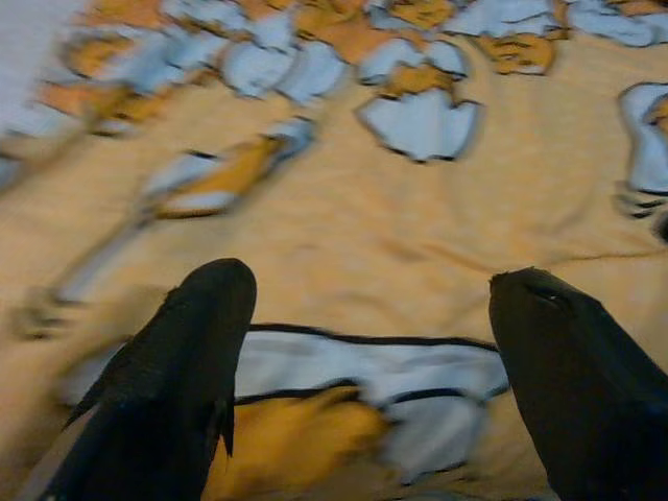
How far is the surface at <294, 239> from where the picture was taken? 35.1 cm.
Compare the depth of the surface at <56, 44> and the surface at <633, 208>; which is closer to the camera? The surface at <633, 208>.
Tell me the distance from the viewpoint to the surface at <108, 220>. 35.2 cm.
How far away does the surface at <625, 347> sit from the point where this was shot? 6.8 cm.
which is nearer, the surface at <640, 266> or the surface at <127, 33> The surface at <640, 266>.
